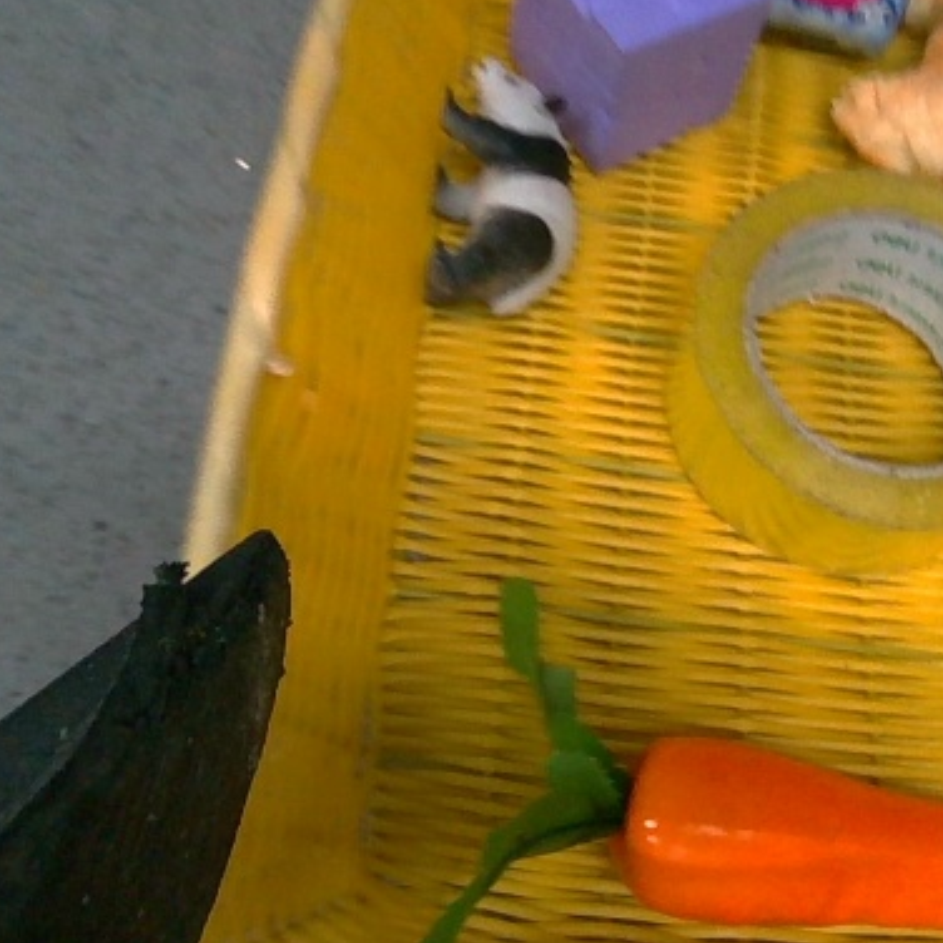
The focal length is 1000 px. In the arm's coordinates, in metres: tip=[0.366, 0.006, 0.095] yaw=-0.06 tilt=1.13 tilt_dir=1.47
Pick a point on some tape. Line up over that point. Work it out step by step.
Tape: pixel (899, 244)
Spot straight below the gripper: (578, 851)
Error right in the picture ≈ 0.088 m
Error up in the picture ≈ 0.162 m
Picture right, in the arm's axes = (cos(yaw), sin(yaw)) = (cos(-0.06), sin(-0.06)) = (0.998, -0.060)
Picture up, in the arm's axes = (-sin(yaw), cos(yaw)) = (0.060, 0.998)
Move = error right × picture right + error up × picture up = 0.088 × (0.998, -0.060) + 0.162 × (0.060, 0.998) = (0.098, 0.156) m
Target = tip + move = (0.366, 0.006) + (0.098, 0.156) = (0.464, 0.162) m
Length of the move = √(0.098² + 0.156²) = 0.184 m
Lined up before moving (within 0.02 m)? 0.184 ≥ 0.02, so no
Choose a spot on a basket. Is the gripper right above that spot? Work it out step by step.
Basket: pixel (432, 452)
Spot straight below the gripper: (578, 851)
Error right in the picture ≈ -0.044 m
Error up in the picture ≈ 0.107 m
Picture right, in the arm's axes = (cos(yaw), sin(yaw)) = (cos(-0.06), sin(-0.06)) = (0.998, -0.060)
Picture up, in the arm's axes = (-sin(yaw), cos(yaw)) = (0.060, 0.998)
Move = error right × picture right + error up × picture up = -0.044 × (0.998, -0.060) + 0.107 × (0.060, 0.998) = (-0.037, 0.109) m
Target = tip + move = (0.366, 0.006) + (-0.037, 0.109) = (0.329, 0.115) m
Length of the move = √((-0.037)² + 0.109²) = 0.115 m
Lined up (within 0.02 m)? 0.115 ≥ 0.02, so no
